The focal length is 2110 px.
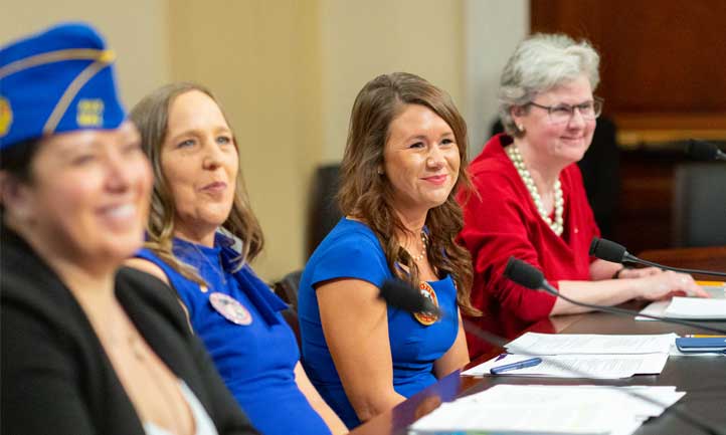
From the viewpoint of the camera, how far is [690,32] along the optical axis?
10580 millimetres

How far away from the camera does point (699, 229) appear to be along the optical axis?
786 centimetres

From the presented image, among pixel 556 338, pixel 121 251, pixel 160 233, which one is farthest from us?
pixel 556 338

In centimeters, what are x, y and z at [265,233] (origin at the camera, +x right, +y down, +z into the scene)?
(-44, 7, 953)

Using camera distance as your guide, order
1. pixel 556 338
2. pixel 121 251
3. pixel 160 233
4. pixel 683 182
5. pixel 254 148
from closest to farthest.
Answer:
pixel 121 251 → pixel 160 233 → pixel 556 338 → pixel 683 182 → pixel 254 148

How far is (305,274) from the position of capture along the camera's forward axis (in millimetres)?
4561

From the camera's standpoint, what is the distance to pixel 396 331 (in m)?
4.46

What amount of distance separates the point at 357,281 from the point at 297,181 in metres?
5.95

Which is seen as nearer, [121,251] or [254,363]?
[121,251]

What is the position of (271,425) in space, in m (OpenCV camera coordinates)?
(-0.16, 0.36, 3.66)

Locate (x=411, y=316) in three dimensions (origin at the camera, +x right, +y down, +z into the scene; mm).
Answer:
(104, 212, 4489)

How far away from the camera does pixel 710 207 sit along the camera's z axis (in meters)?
7.84

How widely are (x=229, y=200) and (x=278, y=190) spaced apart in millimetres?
6192

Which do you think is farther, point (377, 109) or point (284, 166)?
point (284, 166)

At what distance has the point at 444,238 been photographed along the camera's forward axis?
4.98 meters

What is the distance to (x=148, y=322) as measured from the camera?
264cm

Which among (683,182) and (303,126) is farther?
(303,126)

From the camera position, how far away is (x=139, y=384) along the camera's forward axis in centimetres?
245

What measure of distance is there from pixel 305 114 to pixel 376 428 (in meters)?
7.20

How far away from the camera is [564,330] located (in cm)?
495

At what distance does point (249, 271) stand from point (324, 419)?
33 cm

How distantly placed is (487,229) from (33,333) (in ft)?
11.5

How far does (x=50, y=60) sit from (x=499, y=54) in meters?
8.42
